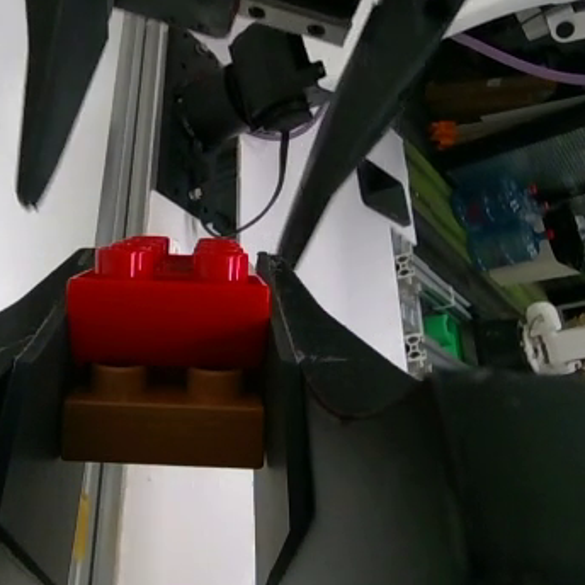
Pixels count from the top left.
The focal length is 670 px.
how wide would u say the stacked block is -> I'd estimate 3.3 centimeters.
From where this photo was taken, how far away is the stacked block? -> Roughly 10.7 centimeters from the viewpoint.
